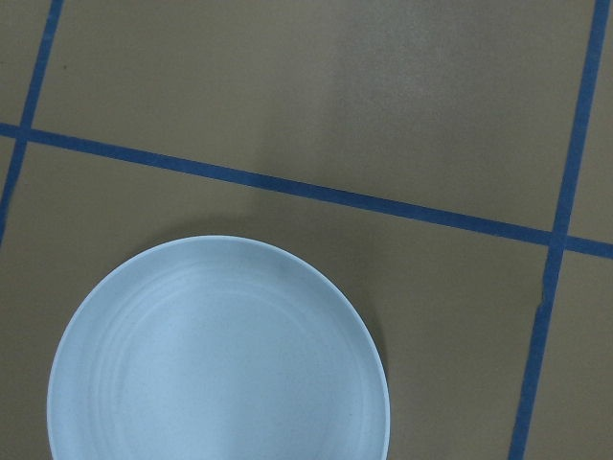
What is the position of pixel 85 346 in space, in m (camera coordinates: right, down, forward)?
(-0.155, 0.082, 0.309)

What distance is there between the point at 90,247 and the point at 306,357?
0.594ft

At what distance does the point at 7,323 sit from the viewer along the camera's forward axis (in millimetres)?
335

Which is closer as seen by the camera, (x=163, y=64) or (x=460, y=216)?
(x=460, y=216)

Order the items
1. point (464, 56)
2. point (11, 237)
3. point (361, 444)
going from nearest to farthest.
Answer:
1. point (361, 444)
2. point (464, 56)
3. point (11, 237)

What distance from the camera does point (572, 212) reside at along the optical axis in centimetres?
30.2

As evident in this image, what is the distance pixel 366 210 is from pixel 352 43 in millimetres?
122

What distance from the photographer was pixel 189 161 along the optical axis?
32.8 centimetres

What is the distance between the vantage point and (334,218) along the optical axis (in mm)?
317

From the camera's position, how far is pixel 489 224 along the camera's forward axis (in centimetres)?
30.7

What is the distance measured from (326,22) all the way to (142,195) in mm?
186

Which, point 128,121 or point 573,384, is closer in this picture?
point 573,384

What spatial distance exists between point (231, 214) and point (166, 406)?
0.145 metres

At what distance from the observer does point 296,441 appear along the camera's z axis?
0.307 meters

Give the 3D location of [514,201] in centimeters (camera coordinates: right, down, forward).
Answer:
(14.3, -1.9, 30.6)

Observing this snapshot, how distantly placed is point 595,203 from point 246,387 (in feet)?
0.893

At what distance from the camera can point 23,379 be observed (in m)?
0.333

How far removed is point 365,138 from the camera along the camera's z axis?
31.7cm

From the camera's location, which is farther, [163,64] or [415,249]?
[163,64]

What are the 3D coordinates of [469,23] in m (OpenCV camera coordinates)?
(0.116, -0.146, 0.315)

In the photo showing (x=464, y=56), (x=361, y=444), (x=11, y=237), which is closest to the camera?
(x=361, y=444)

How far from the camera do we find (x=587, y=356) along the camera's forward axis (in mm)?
297

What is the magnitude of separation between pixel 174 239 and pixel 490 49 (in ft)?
0.870
